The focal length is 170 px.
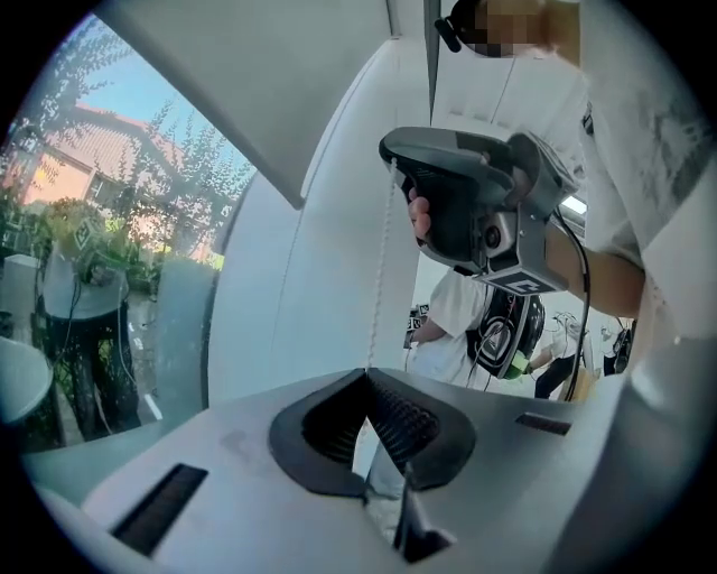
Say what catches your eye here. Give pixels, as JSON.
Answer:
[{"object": "chain", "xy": [381, 270]}]

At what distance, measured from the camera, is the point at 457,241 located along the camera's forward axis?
137mm

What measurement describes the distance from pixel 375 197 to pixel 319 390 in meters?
0.29

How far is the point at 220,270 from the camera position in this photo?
0.30 metres

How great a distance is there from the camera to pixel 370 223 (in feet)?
0.90

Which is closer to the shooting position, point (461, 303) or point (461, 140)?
point (461, 140)

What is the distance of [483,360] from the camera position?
526 millimetres

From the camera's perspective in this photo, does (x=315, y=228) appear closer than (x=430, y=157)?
No

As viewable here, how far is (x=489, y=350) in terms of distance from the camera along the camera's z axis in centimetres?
51.9

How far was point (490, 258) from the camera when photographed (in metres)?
0.12

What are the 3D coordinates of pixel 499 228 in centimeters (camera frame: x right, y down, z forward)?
(10.7, -4.5, 10.5)

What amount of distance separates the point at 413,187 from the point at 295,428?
0.19 m

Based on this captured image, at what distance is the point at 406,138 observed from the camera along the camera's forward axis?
110 millimetres

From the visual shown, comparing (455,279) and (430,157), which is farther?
(455,279)

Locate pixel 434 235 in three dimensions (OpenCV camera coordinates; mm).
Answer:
(67, -46, 144)

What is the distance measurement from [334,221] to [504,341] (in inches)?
27.11

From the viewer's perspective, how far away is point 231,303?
0.961 ft

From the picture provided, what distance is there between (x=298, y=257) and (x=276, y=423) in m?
0.26
